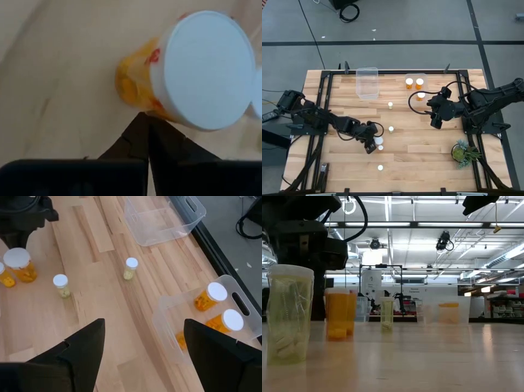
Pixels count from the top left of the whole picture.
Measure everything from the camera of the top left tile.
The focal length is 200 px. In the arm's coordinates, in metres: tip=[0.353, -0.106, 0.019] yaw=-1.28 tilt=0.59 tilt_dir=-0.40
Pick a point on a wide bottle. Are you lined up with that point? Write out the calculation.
Wide bottle: at (189, 73)
Spot straight below the gripper: (148, 123)
Error right in the image: about -0.008 m, after correcting for the viewing angle (in raw pixels, the point is right of the landing spot)
Error up in the image: about 0.020 m
Image right, in the arm's axes = (cos(yaw), sin(yaw)) = (cos(-1.28), sin(-1.28)) = (0.287, -0.958)
Image up, in the arm's axes = (-sin(yaw), cos(yaw)) = (0.958, 0.287)
Move = error right * image right + error up * image up = -0.008 * (0.287, -0.958) + 0.020 * (0.958, 0.287) = (0.017, 0.013) m
Goal = tip + move = (0.353, -0.106) + (0.017, 0.013) = (0.370, -0.093) m
Length of the move = sqrt(0.017^2 + 0.013^2) = 0.021 m
Lined up (within 0.02 m)? 0.021 >= 0.02, so no
